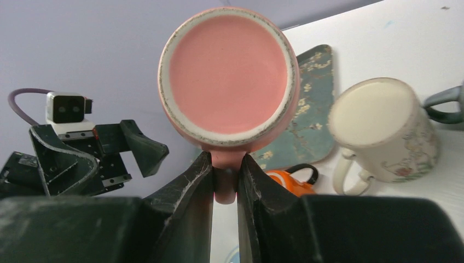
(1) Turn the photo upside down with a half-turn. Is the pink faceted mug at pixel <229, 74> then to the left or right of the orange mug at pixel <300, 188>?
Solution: Right
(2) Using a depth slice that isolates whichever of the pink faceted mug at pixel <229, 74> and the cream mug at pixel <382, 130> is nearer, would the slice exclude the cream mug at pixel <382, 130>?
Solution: Yes
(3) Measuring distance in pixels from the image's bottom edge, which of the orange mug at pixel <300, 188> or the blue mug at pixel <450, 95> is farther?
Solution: The blue mug
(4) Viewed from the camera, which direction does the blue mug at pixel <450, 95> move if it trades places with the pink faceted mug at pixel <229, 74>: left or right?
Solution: Left
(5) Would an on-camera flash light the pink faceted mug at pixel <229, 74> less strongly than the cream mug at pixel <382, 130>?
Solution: No
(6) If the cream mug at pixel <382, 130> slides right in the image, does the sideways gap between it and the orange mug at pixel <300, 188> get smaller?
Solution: No
